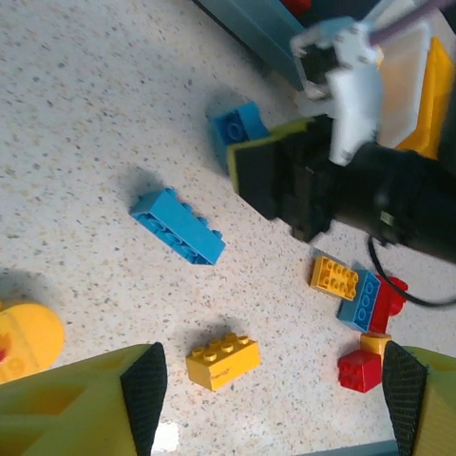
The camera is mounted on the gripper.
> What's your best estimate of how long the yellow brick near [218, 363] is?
At its longest, the yellow brick near [218, 363] measures roughly 5.7 cm.
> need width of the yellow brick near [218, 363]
Measured across, the yellow brick near [218, 363] comes to 3.2 cm.
